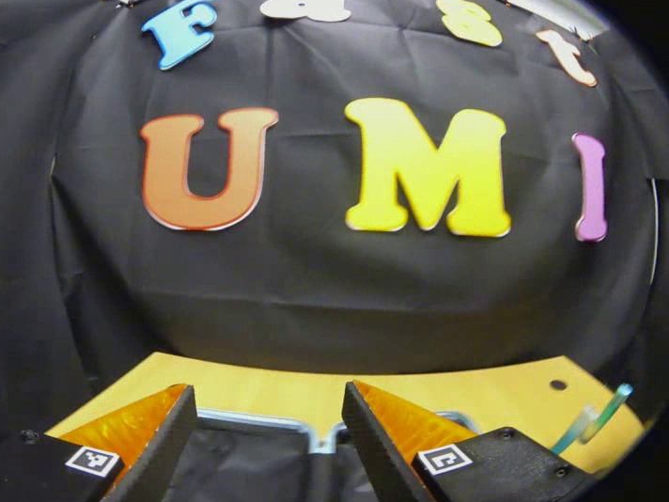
Seen from the camera, the spot at pixel (413, 350) lies at a depth of 577 mm.
The spot at pixel (474, 206) sits 546 mm from the camera.
The spot at pixel (329, 53) is at a depth of 515 mm.
The segment joining the spot at pixel (57, 155) and the spot at pixel (329, 53) has a length of 701 mm.
The spot at pixel (413, 350) lies at a distance from the spot at pixel (246, 384) of about 348 mm.
Relative to the camera, the spot at pixel (57, 155) sits at a depth of 452 mm.
